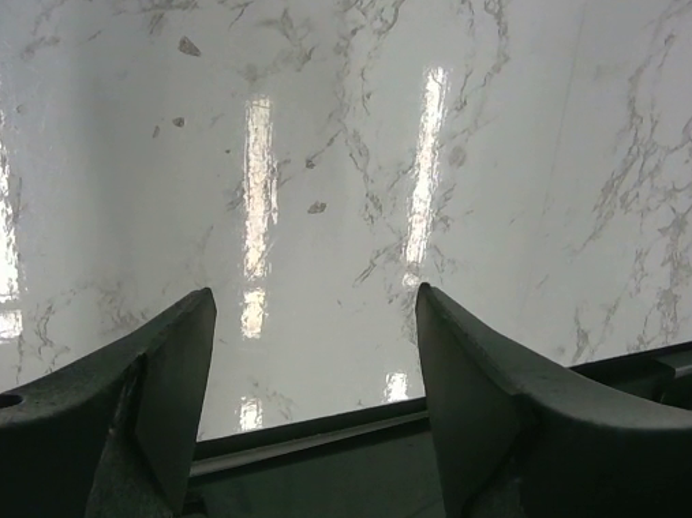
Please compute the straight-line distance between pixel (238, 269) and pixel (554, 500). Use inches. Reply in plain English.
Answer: distance from pixel (238, 269) to pixel (554, 500) is roughly 9.2 in
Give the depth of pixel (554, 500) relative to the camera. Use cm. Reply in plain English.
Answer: The camera is separated from pixel (554, 500) by 6.6 cm.
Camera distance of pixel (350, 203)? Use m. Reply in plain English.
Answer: Measured from the camera, pixel (350, 203) is 0.299 m away.
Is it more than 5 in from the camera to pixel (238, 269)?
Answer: Yes.
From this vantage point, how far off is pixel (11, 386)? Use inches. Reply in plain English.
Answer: Pixel (11, 386) lies at roughly 9.9 in from the camera.
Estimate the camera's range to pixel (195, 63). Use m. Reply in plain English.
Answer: Pixel (195, 63) sits 0.237 m from the camera.
